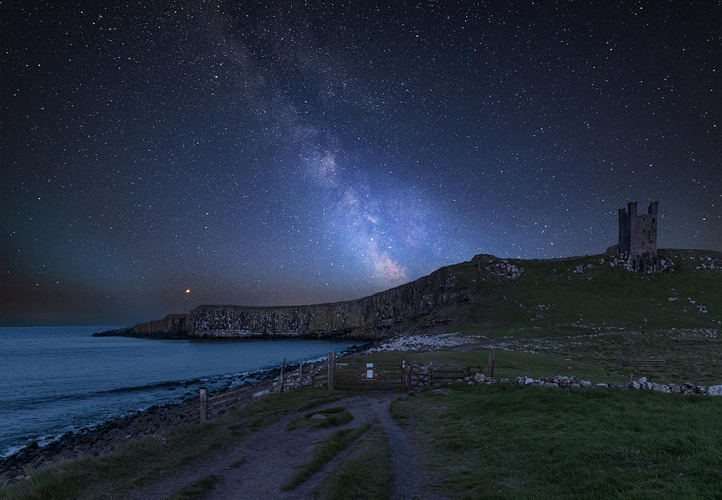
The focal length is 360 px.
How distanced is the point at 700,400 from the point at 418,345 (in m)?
52.9

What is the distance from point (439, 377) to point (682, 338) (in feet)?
191

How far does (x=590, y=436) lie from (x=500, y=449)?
2.94m

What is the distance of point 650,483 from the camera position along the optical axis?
27.6 feet

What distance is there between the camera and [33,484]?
1045 centimetres

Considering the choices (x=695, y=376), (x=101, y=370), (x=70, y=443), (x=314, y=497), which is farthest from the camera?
(x=101, y=370)

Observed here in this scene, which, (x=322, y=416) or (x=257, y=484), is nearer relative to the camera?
(x=257, y=484)

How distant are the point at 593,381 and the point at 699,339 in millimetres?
49916

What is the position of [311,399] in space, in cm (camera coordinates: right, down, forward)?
(-338, 1024, 2486)

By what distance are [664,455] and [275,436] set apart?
47.2 feet

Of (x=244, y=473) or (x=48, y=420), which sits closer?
(x=244, y=473)

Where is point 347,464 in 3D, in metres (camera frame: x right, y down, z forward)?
(-0.45, 7.21, 12.20)

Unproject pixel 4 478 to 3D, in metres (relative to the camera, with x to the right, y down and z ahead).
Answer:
(-17.70, 11.35, 17.98)

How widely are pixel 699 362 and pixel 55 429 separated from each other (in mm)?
63969

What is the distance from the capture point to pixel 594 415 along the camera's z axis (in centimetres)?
1459

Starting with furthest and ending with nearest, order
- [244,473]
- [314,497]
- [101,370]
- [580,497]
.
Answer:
[101,370], [244,473], [314,497], [580,497]

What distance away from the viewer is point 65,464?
39.9ft

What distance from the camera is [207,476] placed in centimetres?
1154

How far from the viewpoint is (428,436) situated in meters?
15.8

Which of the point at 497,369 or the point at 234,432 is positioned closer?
the point at 234,432

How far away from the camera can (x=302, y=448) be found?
14.9 metres

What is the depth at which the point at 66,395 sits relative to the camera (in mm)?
47031

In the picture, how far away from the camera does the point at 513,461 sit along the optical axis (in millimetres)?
11500
